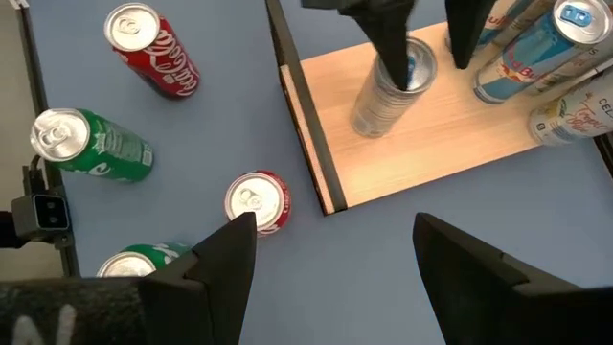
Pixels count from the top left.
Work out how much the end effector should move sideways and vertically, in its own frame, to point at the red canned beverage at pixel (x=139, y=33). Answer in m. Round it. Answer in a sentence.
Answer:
In the gripper's own frame, pointing the fingers straight at the red canned beverage at pixel (x=139, y=33) calls for a shift of 0.19 m left and 0.08 m up.
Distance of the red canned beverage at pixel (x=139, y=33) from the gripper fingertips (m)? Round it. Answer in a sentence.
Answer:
The gap from the gripper tips to the red canned beverage at pixel (x=139, y=33) is around 0.33 m.
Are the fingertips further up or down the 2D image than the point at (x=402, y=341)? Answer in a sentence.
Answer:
The fingertips are further up in the 2D image.
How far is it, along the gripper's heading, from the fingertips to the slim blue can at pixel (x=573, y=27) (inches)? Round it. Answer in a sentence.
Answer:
Looking down the gripper's axis, the fingertips are behind the slim blue can at pixel (x=573, y=27) by 8 in.
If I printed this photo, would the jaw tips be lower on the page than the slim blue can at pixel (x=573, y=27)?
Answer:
Yes.
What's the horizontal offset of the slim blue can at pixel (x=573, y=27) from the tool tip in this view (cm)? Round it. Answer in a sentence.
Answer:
The left-right offset of the slim blue can at pixel (x=573, y=27) with respect to the end effector is 22 cm right.
